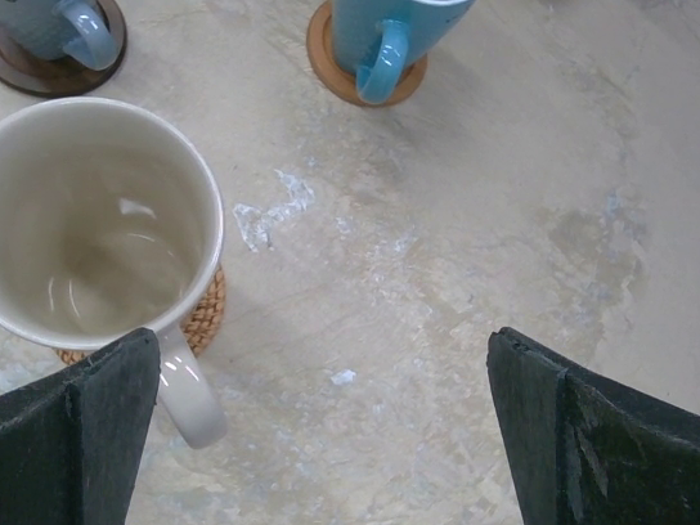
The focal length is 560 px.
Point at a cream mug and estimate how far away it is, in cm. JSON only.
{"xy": [85, 209], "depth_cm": 26.5}
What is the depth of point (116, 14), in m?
0.357
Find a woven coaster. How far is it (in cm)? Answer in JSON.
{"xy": [203, 327], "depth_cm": 33.2}
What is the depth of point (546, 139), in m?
0.431
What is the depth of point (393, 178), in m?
0.390
